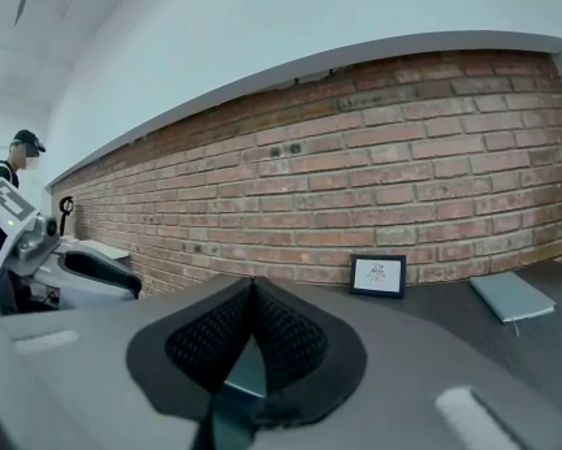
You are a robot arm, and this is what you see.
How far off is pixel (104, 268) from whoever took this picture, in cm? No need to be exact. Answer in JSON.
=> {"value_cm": 17}
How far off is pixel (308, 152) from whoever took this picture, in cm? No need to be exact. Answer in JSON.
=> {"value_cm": 58}
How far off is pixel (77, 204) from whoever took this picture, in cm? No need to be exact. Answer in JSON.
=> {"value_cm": 137}
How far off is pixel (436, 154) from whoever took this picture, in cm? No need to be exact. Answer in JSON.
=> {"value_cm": 45}
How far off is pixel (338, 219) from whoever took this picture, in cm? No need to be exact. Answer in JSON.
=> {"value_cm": 58}
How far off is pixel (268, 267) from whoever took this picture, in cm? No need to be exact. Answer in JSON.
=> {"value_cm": 69}
